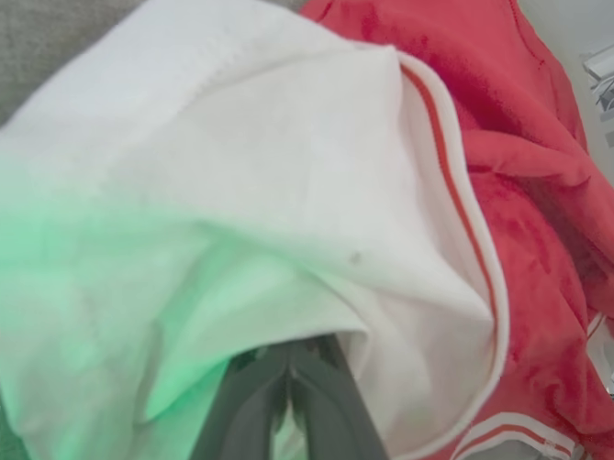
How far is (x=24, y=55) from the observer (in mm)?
94

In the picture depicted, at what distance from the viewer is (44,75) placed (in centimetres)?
9.6

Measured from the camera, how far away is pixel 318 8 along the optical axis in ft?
0.529

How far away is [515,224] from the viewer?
0.229 meters

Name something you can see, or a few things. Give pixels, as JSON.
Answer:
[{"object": "sleeve", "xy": [221, 182]}]

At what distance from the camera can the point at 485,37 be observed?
0.855 ft

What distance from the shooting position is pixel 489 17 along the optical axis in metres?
0.271

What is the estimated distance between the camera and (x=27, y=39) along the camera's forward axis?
0.095m

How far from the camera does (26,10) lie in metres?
0.096
